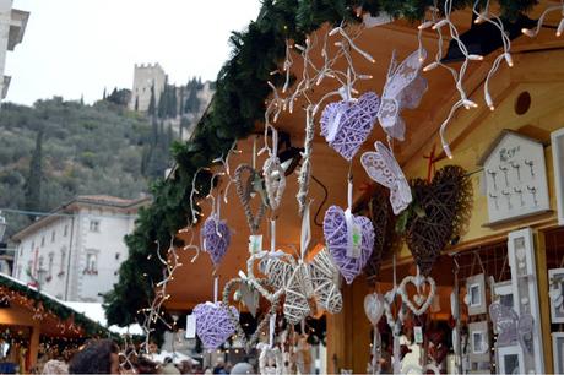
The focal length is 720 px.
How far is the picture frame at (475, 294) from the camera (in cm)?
599.0
